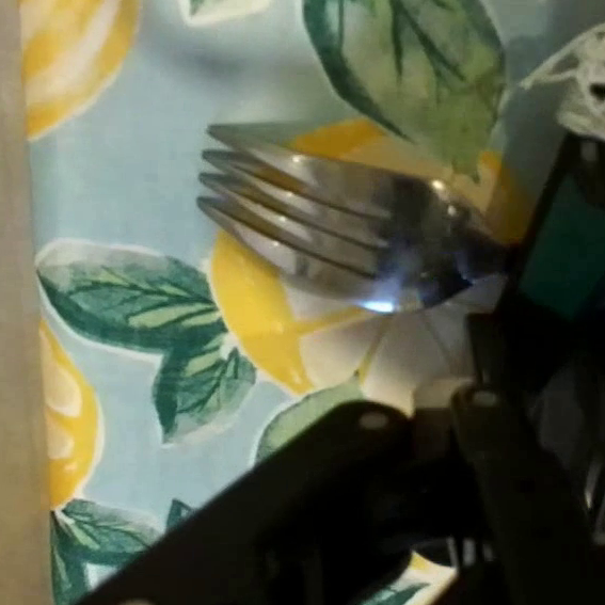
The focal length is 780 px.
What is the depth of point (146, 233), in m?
0.171
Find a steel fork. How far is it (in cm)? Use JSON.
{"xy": [345, 216], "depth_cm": 16.3}
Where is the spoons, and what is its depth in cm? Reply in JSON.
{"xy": [582, 245], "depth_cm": 15.0}
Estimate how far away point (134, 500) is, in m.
0.204
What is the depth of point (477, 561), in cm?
9.7
